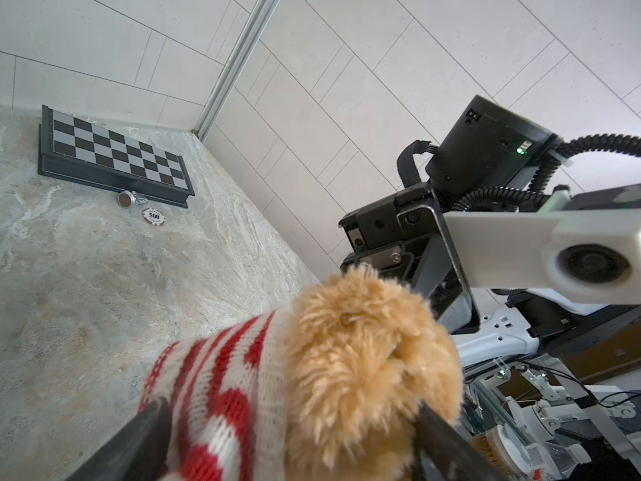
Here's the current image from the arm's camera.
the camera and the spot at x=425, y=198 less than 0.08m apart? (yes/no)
No
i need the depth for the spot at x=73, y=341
About 0.277m.
